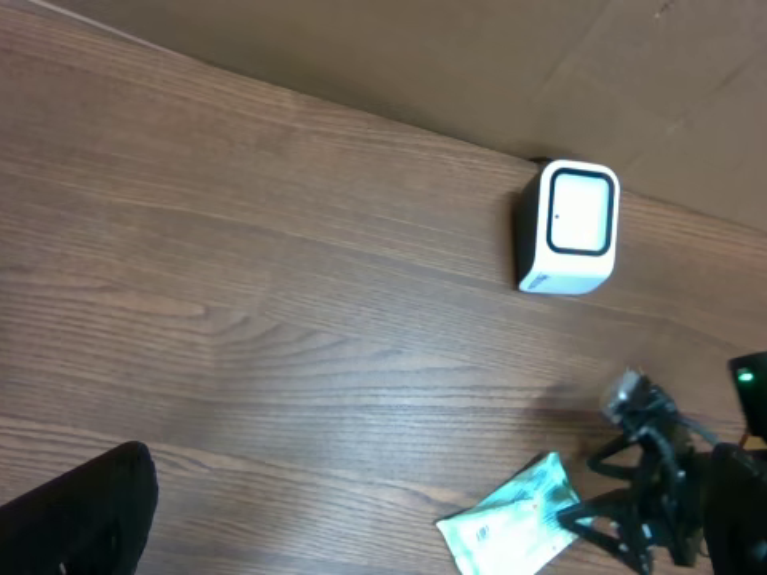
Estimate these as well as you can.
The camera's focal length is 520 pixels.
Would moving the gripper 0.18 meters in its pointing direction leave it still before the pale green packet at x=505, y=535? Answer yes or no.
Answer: Yes.
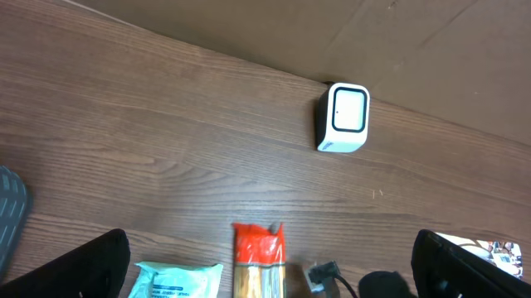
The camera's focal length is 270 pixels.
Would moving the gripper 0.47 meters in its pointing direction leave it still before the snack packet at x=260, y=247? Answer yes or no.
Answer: No.
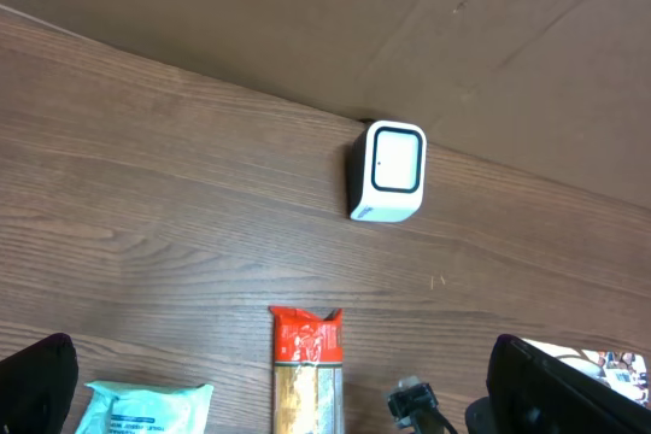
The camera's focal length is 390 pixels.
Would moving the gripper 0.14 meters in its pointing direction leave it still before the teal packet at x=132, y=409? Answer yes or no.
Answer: Yes.
